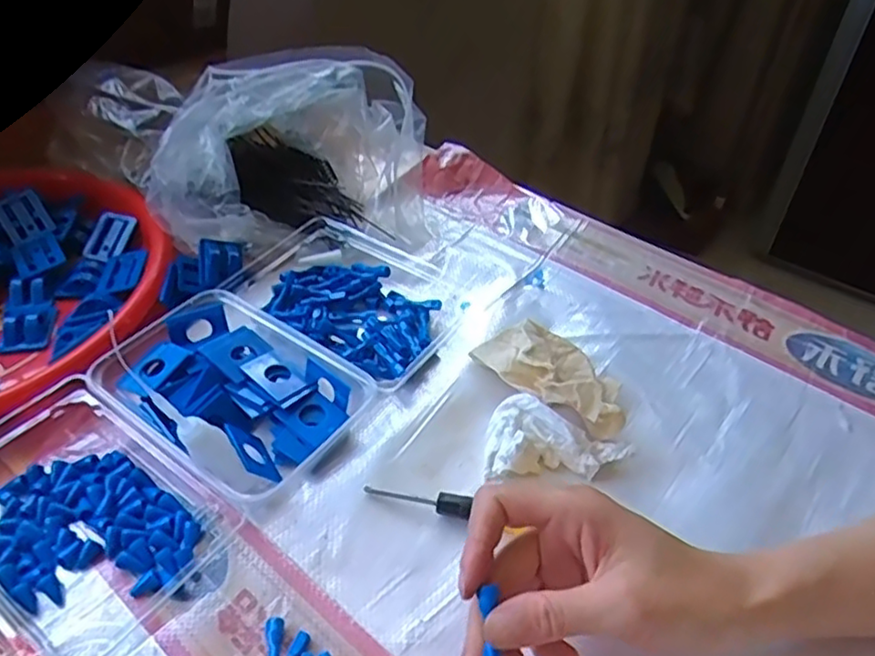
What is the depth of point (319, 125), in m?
0.520
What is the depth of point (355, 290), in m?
0.497
